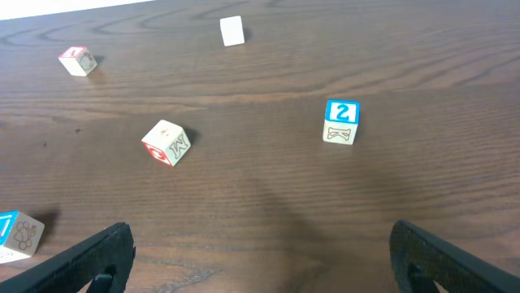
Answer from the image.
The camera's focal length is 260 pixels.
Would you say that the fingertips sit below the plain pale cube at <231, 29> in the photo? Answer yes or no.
Yes.
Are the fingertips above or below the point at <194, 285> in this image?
In the image, the fingertips are above the point at <194, 285>.
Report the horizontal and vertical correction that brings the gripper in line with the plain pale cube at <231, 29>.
I'd say 4.0cm left and 6.5cm up.
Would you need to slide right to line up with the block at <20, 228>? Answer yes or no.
No.
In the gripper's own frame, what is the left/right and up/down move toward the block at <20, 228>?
You'd move 19.7cm left and 8.2cm down.
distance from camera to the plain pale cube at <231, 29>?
Depth: 38.6cm.
